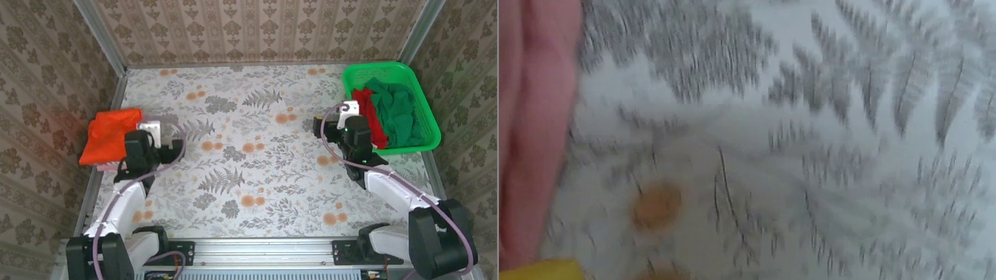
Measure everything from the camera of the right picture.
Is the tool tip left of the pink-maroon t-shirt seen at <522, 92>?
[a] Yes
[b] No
b

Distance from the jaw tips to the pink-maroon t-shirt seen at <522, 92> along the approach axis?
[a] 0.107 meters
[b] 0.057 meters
a

